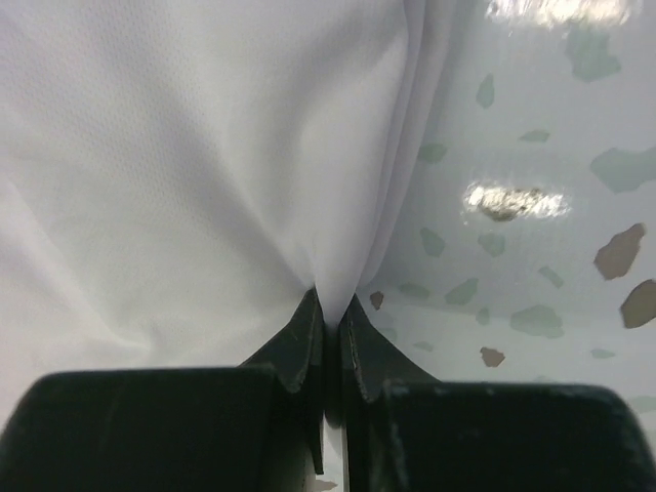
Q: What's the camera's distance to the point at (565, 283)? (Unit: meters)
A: I'd estimate 0.14 m.
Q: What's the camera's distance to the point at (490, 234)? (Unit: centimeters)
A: 13 cm or so.
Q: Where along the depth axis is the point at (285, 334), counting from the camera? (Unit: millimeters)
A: Maybe 100 mm.
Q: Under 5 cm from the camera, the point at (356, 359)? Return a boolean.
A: False
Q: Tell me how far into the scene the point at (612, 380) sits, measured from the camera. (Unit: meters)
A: 0.15 m from the camera.
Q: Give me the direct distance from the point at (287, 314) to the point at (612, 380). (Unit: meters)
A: It comes to 0.13 m.
